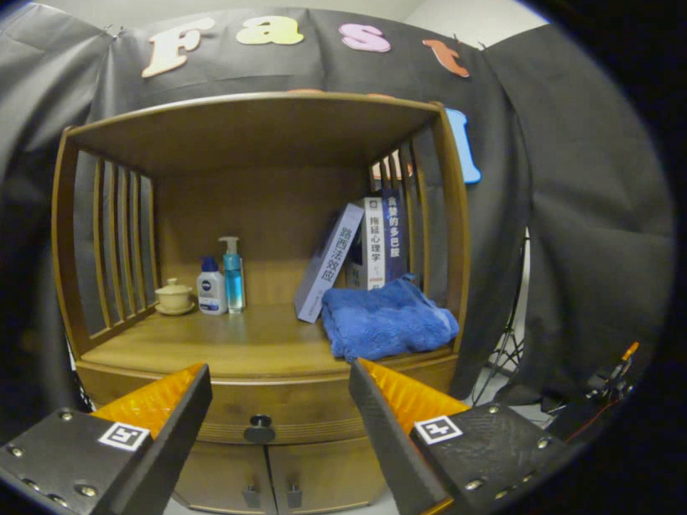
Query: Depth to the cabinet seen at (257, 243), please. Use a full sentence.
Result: The range from the camera to the cabinet seen at (257, 243) is 60.9 cm.
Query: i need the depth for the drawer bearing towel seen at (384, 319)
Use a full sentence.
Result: From the lens, the drawer bearing towel seen at (384, 319) is about 33.4 cm away.
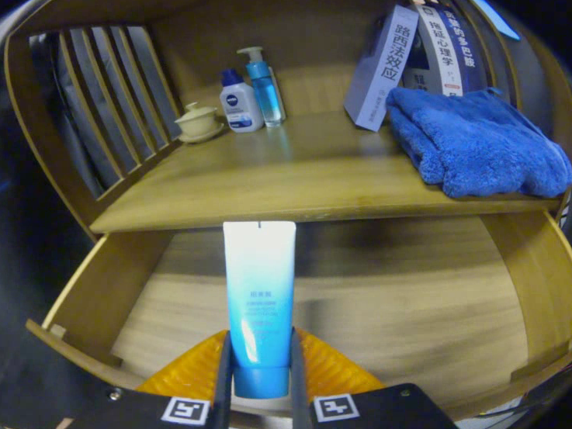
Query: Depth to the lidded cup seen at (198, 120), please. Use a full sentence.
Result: The range from the camera to the lidded cup seen at (198, 120) is 39.0 cm.
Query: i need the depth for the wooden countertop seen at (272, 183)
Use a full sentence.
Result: From the lens, the wooden countertop seen at (272, 183) is about 23.5 cm away.
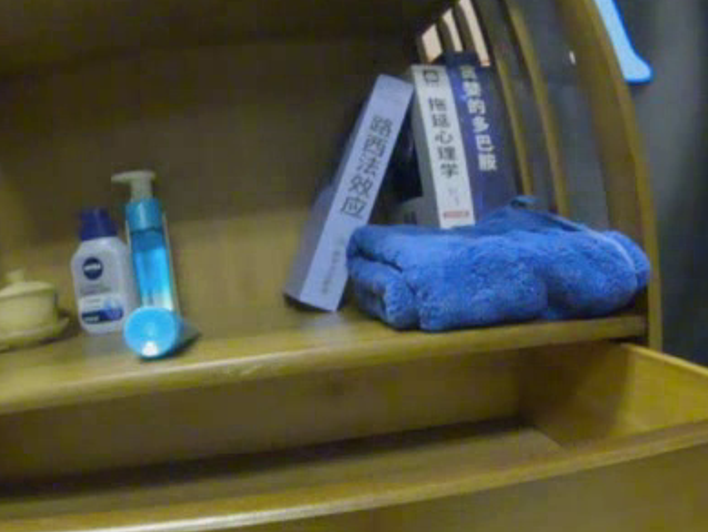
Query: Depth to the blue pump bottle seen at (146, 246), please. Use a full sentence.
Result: The range from the camera to the blue pump bottle seen at (146, 246) is 55.3 cm.
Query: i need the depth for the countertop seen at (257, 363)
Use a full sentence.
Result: From the lens, the countertop seen at (257, 363) is about 29.0 cm away.
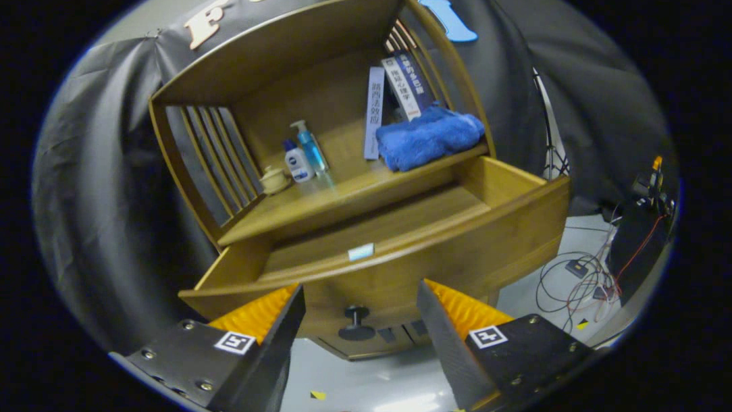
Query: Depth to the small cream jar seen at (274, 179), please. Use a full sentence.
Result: The range from the camera to the small cream jar seen at (274, 179) is 59.3 cm.
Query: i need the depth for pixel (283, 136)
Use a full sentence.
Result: From the lens, pixel (283, 136) is about 63.8 cm away.
